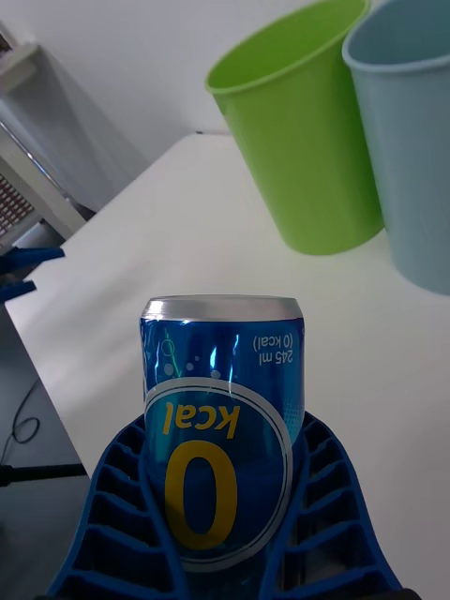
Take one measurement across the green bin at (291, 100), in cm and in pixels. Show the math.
Actual size ≈ 26.1 cm
Opposite edges: (285, 16), (299, 250)
Apparent size = √((299 − 285)² + (250 − 16)²) = 234 px
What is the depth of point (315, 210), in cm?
41.0
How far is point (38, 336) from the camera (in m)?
0.65
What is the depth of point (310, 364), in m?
0.38
